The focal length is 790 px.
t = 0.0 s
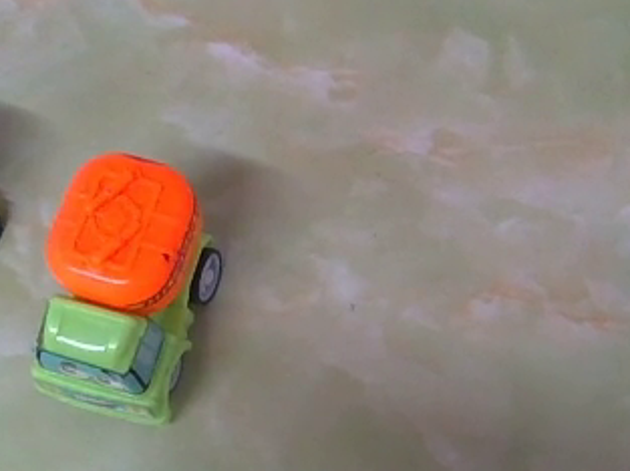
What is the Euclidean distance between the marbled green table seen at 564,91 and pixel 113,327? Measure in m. 0.119 meters
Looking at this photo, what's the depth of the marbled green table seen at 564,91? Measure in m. 0.189 meters
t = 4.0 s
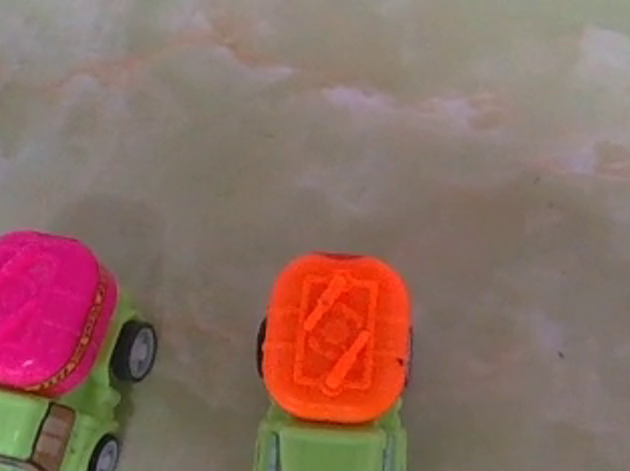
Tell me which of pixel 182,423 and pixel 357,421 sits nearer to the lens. pixel 357,421
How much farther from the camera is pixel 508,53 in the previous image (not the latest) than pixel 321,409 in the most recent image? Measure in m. 0.063 meters
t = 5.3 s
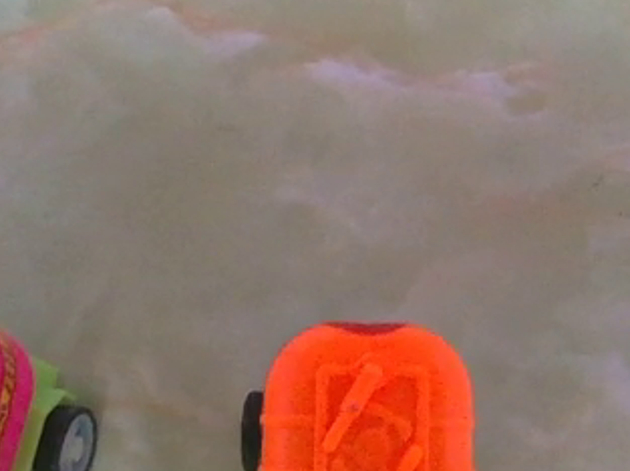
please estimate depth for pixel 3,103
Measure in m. 0.141 meters
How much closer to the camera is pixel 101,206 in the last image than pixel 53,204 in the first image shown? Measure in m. 0.060 meters
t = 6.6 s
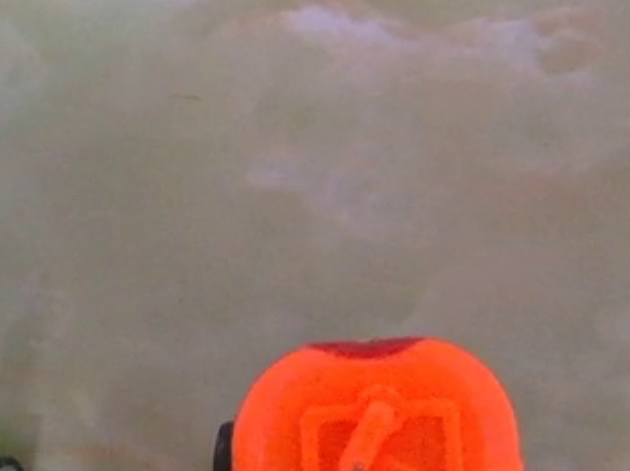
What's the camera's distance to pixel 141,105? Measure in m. 0.109 meters
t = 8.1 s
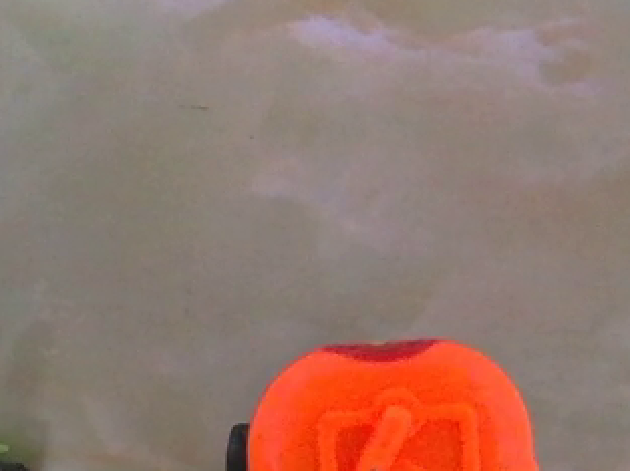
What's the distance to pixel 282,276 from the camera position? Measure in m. 0.104 meters
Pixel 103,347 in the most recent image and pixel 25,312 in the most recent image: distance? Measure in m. 0.012 meters
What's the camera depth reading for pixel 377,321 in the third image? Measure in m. 0.126 meters
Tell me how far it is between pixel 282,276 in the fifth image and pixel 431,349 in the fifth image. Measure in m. 0.041 meters
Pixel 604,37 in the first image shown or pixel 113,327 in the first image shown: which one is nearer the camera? pixel 113,327 in the first image shown
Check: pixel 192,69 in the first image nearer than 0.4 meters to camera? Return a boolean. true
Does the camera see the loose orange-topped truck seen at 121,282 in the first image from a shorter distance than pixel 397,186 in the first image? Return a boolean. true
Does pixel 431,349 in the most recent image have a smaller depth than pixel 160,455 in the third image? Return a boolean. true
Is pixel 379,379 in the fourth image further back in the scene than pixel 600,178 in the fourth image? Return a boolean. false
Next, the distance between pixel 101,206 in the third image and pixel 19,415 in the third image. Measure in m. 0.041 meters
